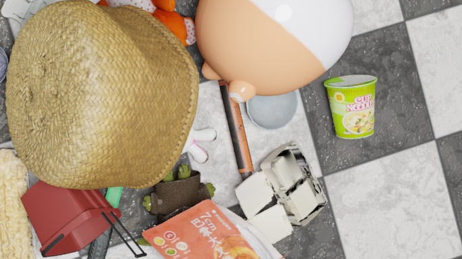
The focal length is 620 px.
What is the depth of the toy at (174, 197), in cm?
115.5
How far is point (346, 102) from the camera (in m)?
1.14
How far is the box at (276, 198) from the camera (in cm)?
117.1
